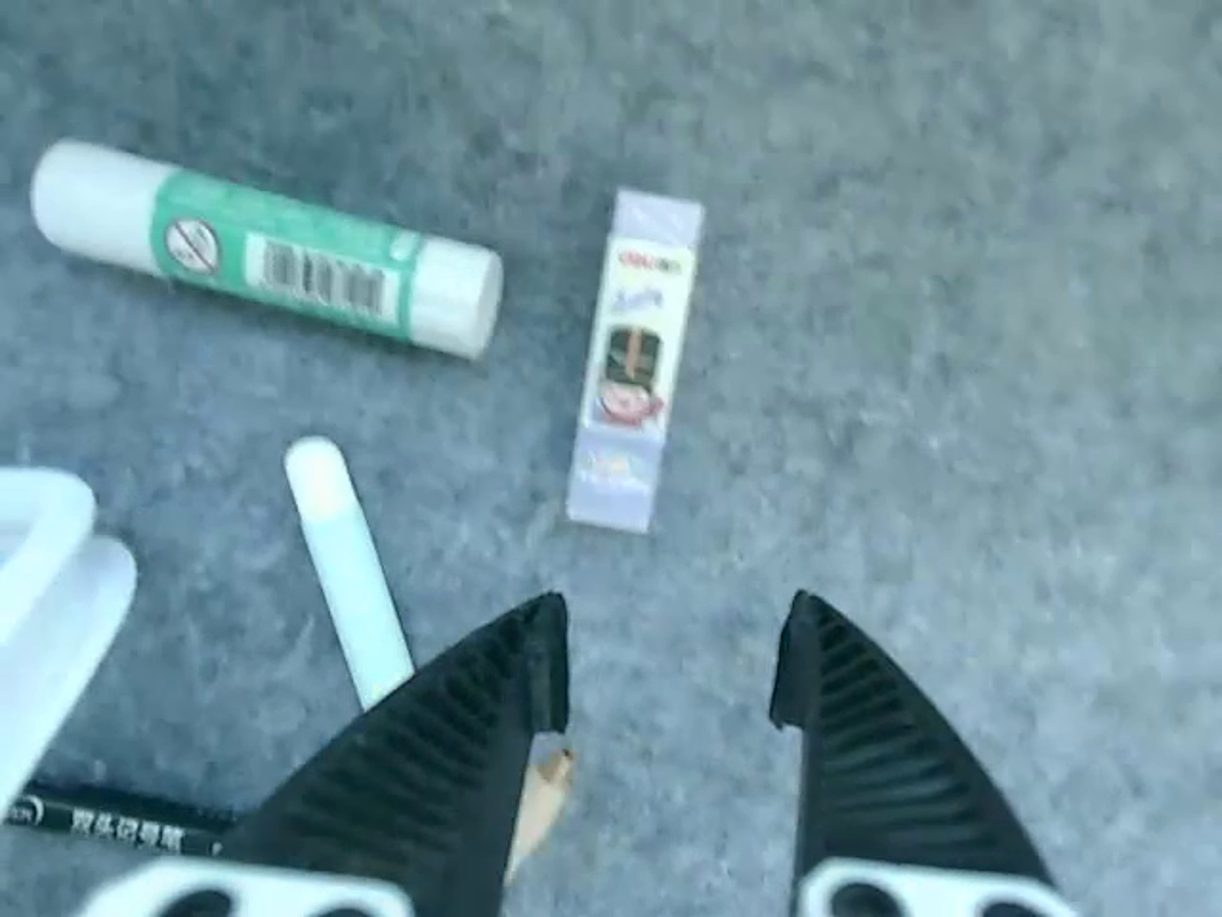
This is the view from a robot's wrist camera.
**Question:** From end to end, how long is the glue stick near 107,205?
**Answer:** approx. 8.8 cm

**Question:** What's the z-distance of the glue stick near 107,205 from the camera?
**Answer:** approx. 15.8 cm

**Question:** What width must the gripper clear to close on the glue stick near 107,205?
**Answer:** approx. 2.0 cm

